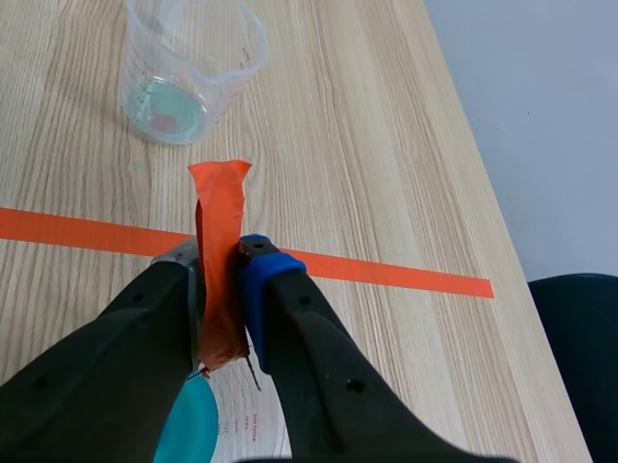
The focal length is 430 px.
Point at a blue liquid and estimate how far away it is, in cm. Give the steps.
Pixel: (169, 113)
Opposite edges: (128, 94), (201, 130)
Span in pixels = sqrt((201 - 128)^2 + (130 - 94)^2) = 81 px
Physical span ≈ 5.3 cm
Depth = focal length * physical span / span in pixels = 430 * 5.3 / 81 = 28.1 cm
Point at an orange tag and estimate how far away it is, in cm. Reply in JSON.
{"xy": [219, 348], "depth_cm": 12.1}
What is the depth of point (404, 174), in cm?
44.2
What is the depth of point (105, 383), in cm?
7.1
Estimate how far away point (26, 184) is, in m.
0.261
